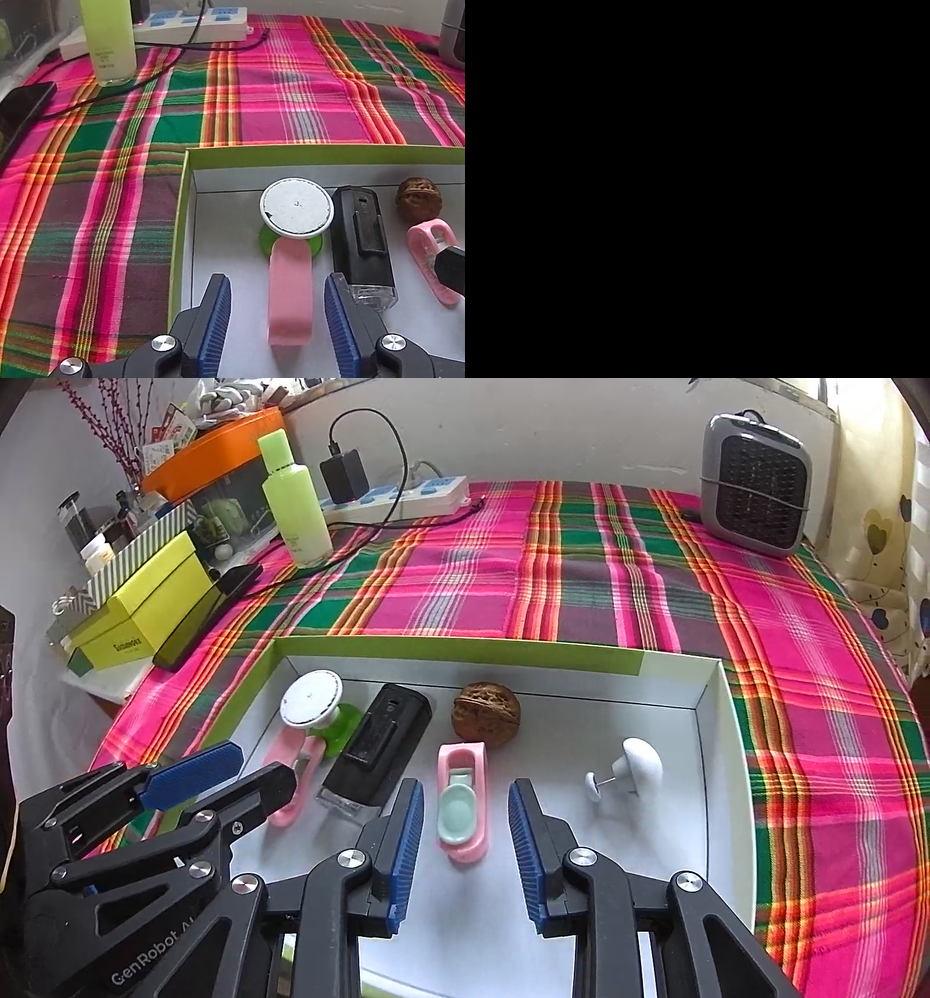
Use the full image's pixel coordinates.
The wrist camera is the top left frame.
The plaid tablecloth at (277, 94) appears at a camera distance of 27cm.
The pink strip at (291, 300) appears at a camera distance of 12cm.
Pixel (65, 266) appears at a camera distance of 16cm.
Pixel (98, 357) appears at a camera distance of 13cm.
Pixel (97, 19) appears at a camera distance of 25cm.
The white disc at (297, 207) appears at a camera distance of 14cm.
